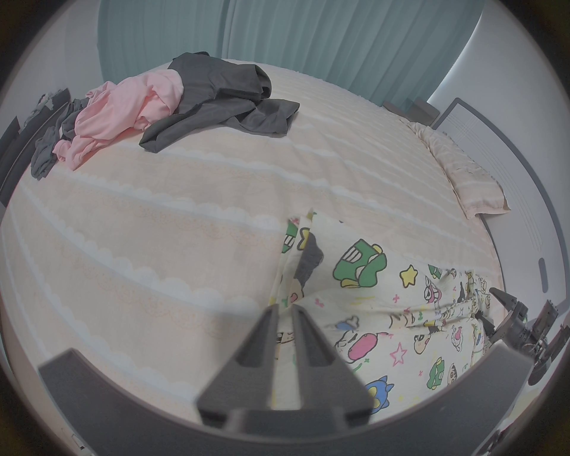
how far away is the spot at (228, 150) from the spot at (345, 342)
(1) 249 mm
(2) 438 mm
1
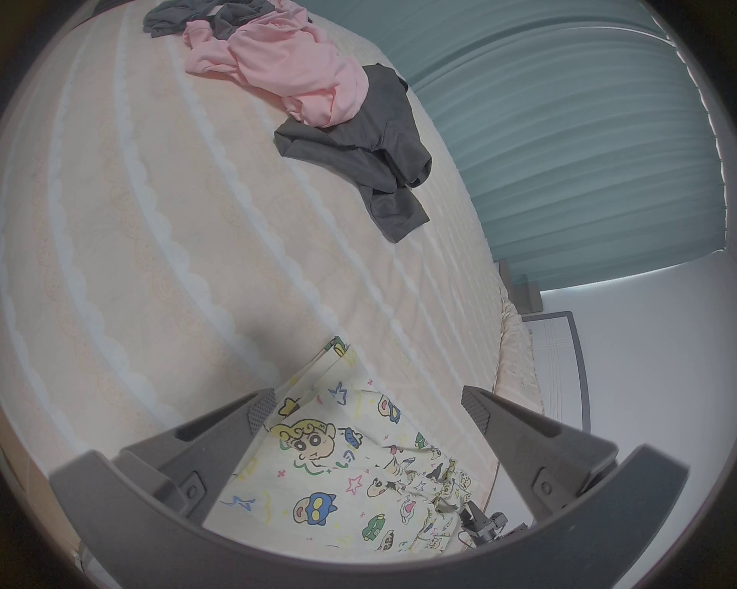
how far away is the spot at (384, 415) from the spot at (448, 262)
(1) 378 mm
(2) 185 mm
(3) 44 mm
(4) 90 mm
1
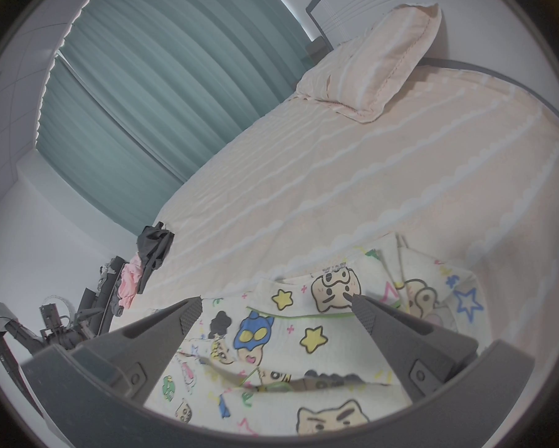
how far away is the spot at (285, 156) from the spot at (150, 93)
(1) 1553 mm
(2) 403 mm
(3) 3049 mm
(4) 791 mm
1
